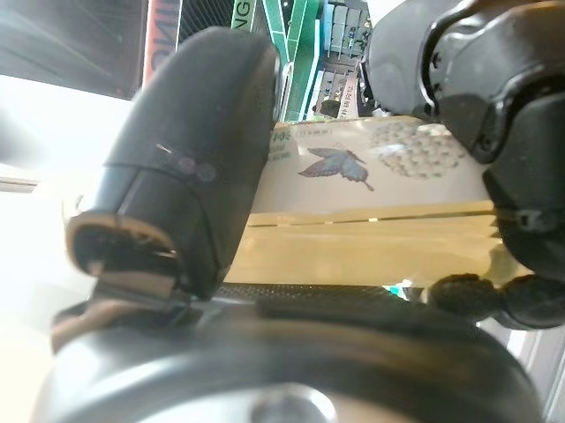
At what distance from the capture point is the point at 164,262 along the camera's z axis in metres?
0.052

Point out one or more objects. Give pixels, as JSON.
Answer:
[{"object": "bottle", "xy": [371, 211]}]

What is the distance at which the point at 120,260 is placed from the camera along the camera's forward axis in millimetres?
52

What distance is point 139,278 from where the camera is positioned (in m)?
0.053

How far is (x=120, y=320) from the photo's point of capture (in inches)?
2.02
